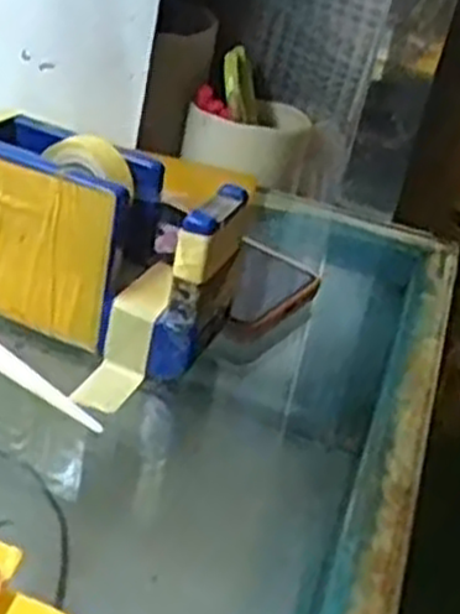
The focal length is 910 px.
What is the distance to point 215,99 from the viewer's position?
603 millimetres

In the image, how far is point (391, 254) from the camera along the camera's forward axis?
57.1 cm

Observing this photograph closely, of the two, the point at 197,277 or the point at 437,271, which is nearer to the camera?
the point at 197,277

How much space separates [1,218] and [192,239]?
0.092 meters

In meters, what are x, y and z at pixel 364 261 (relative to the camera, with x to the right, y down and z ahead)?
(0.084, -0.030, 0.586)

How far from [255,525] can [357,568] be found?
25.1cm

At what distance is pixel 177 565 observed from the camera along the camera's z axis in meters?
0.536

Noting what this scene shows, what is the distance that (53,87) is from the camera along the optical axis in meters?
0.597

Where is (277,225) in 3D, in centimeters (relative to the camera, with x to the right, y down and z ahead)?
(3.1, -5.3, 59.4)

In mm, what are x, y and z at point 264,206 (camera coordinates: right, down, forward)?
(22, -65, 586)

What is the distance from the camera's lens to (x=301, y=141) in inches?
24.52

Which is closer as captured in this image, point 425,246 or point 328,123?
point 425,246

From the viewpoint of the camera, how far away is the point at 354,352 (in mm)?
638

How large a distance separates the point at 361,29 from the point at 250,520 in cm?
33.2

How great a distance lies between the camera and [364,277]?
597 millimetres

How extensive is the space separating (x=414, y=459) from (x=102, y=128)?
12.45 inches

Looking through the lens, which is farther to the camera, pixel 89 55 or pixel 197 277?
pixel 89 55

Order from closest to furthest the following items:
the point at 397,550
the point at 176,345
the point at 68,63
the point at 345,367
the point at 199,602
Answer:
1. the point at 397,550
2. the point at 176,345
3. the point at 199,602
4. the point at 68,63
5. the point at 345,367

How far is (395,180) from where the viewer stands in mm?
585

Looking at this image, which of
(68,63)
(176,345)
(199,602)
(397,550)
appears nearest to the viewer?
(397,550)

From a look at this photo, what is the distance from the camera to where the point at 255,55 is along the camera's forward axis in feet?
2.209

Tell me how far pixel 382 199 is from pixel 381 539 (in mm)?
289

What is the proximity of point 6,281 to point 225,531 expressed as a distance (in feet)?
0.780
